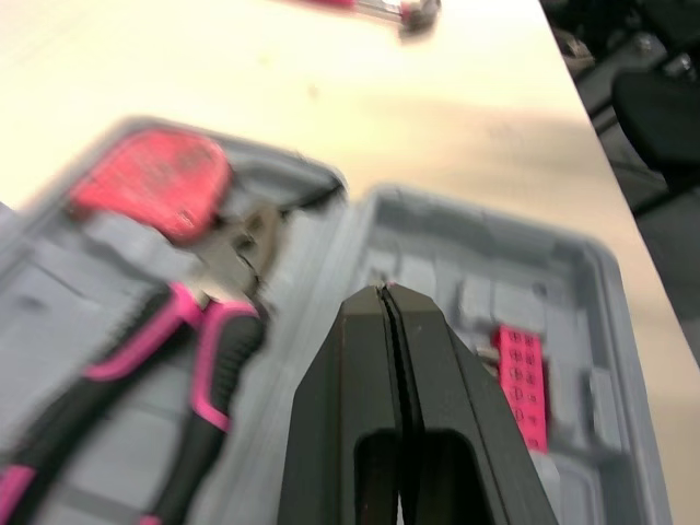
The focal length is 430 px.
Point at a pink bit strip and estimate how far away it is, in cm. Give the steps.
Pixel: (183, 308)
Edge pixels: (109, 379), (191, 297)
Size in pixels = sqrt((191 - 109)**2 + (379 - 297)**2) = 116 px
Actual size ~ 3.7 cm
Distance = focal length * actual size / size in pixels = 430 * 3.7 / 116 = 13.7 cm
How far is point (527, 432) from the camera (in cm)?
13.9
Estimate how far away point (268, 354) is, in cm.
15.0
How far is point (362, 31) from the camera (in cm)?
34.8
